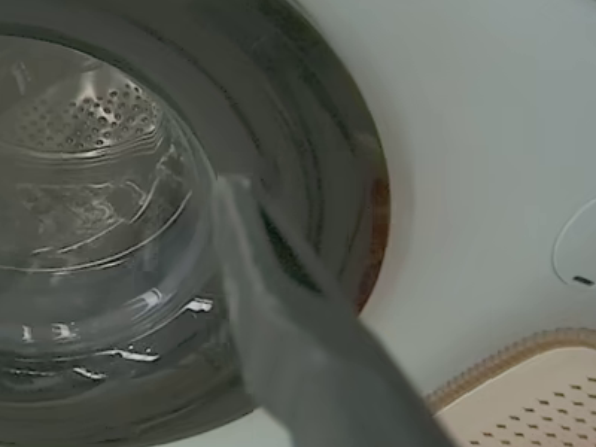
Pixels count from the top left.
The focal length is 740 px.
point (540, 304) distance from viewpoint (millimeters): 638
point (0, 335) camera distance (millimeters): 603
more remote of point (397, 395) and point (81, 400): point (81, 400)
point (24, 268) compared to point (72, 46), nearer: point (72, 46)
